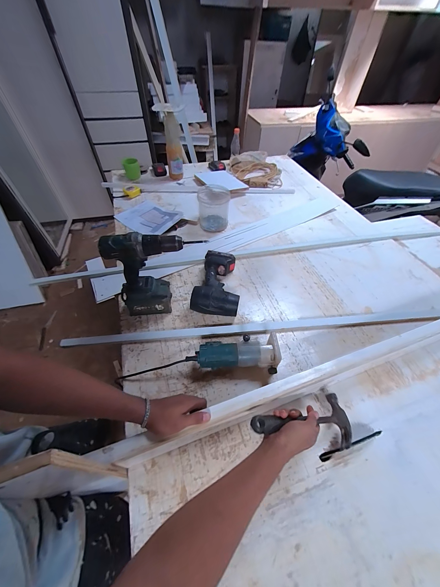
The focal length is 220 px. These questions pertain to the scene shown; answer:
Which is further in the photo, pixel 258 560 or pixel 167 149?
pixel 167 149

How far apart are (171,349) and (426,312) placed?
0.884 m

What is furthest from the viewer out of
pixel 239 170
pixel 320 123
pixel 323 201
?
pixel 320 123

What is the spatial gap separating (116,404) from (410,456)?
66.8 centimetres

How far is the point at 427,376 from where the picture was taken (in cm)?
64.8

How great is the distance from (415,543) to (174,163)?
1732 millimetres

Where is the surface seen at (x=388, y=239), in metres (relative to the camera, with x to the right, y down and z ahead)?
(0.805, -0.257, 1.064)

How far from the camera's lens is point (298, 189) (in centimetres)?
138.6

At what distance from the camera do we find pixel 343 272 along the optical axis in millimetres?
918

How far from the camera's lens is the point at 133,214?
116.7cm

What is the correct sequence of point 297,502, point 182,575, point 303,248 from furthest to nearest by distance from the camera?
1. point 303,248
2. point 297,502
3. point 182,575

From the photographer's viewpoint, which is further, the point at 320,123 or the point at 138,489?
the point at 320,123

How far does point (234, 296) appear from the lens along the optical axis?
2.355 feet

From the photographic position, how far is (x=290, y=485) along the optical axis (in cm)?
47.8

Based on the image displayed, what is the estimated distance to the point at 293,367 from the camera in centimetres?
64.8

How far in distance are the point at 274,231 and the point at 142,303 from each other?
717mm

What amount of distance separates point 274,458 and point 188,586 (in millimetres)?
195

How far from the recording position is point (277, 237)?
1.056m

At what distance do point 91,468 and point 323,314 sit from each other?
0.730 m

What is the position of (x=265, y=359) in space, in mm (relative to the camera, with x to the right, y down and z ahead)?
(121, 177, 594)

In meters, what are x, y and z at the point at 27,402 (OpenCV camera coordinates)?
(-0.296, 0.168, 0.342)

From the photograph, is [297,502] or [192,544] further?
[297,502]

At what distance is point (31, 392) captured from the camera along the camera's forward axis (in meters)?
0.342
